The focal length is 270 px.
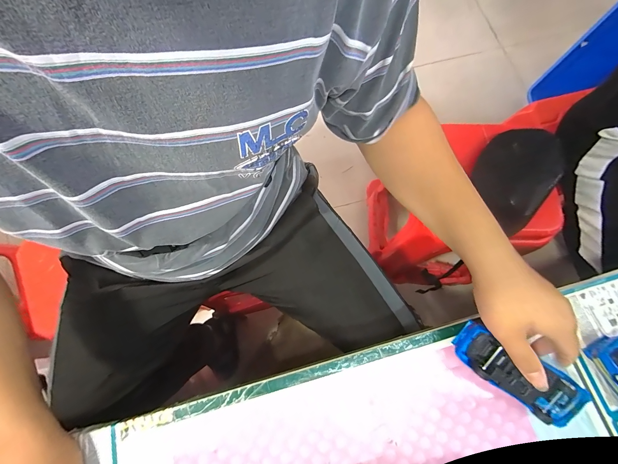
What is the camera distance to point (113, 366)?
1.449ft

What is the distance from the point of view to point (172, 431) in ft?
1.073

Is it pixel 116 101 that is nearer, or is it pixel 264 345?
pixel 116 101

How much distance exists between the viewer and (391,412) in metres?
0.332

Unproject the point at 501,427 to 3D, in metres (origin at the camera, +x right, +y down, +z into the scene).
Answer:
(0.233, 0.236, 0.331)

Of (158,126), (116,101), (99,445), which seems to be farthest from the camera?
(99,445)

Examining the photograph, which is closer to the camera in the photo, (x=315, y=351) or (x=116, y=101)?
(x=116, y=101)

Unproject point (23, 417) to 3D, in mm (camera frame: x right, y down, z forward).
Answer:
(-301, 196, 289)

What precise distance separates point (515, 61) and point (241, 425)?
1.838 metres

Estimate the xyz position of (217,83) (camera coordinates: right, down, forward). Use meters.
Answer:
(-0.060, -0.097, 0.179)

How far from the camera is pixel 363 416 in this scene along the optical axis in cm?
33.0

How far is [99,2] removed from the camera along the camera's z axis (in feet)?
0.433

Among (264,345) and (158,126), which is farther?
(264,345)

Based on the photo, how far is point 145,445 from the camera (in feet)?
1.055

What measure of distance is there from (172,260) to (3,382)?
20.4cm

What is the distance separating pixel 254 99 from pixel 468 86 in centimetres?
174.0

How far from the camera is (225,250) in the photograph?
0.367 m

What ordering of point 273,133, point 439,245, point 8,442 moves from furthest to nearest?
point 439,245 > point 8,442 > point 273,133

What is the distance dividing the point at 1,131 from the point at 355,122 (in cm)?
30.2

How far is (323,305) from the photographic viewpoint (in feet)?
1.550

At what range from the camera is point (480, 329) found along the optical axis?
1.033ft

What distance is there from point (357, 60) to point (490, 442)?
1.454ft
